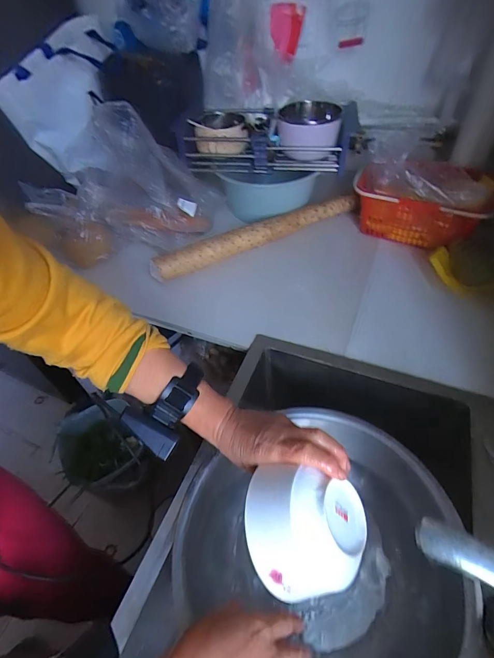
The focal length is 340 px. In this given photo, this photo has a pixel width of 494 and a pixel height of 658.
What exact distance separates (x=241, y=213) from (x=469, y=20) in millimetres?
538

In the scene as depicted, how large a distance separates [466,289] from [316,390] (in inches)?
12.87

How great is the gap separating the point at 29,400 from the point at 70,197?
932mm

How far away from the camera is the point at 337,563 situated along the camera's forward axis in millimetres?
286

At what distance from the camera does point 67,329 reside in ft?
1.029

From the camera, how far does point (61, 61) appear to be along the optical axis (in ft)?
2.726

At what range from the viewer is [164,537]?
0.387 metres

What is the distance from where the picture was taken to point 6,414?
1.329 metres

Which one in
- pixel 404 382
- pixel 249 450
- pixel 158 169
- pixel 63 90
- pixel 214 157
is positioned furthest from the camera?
pixel 63 90

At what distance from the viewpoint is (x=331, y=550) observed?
0.930ft

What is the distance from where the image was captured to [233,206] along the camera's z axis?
81.0cm

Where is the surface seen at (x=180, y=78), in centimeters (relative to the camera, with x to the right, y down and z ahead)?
(-15.8, -60.0, 80.8)

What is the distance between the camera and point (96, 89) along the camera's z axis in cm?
83.9

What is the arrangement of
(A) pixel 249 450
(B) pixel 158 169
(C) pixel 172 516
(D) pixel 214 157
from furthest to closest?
1. (D) pixel 214 157
2. (B) pixel 158 169
3. (C) pixel 172 516
4. (A) pixel 249 450

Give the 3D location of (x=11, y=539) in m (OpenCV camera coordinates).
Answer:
(-0.313, 0.280, 0.449)

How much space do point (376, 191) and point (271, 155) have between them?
0.238 meters

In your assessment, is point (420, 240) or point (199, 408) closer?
point (199, 408)

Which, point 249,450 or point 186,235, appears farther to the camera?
point 186,235

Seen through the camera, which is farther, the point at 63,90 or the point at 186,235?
the point at 63,90

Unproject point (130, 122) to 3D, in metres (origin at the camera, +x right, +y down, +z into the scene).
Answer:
(-0.208, -0.370, 0.604)

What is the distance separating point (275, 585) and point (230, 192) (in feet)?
2.377

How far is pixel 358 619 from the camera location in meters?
0.377

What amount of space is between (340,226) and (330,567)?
0.671 metres
